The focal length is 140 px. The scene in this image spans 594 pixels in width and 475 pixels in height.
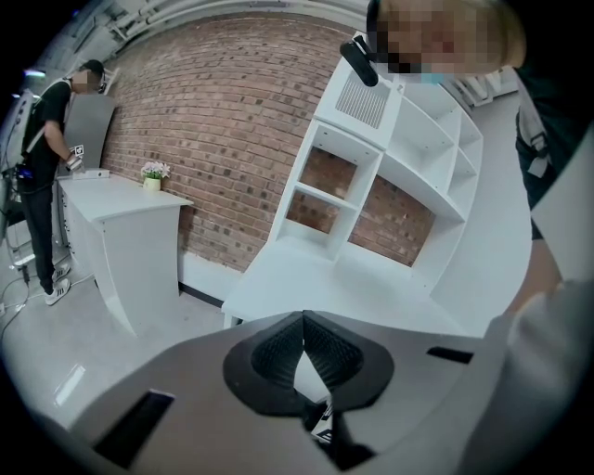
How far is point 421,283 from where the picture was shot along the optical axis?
0.72m

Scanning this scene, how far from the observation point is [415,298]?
0.53 m

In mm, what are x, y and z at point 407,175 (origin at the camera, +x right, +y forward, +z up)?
(495, 508, 280)

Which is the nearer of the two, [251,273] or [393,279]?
[251,273]

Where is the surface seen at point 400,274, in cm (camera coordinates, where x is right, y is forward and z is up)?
(70.4, 82.7, -25.6)

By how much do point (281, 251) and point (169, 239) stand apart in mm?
697

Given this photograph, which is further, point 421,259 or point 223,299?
point 223,299

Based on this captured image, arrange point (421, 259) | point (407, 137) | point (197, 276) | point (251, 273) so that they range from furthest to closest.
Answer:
point (197, 276) → point (421, 259) → point (407, 137) → point (251, 273)

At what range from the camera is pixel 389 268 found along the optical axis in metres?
0.82

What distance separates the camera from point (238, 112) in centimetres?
62.5

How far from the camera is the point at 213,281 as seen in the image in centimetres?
91.6

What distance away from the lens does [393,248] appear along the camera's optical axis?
2.902ft

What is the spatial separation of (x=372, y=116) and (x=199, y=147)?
0.95 m

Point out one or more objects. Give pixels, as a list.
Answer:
- person [41, 158]
- white counter [121, 200]

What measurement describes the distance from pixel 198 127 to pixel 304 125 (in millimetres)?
675

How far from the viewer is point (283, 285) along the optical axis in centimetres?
32.8

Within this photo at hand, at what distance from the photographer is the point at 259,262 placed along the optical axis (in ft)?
1.26

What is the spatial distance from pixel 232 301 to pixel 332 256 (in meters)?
0.46
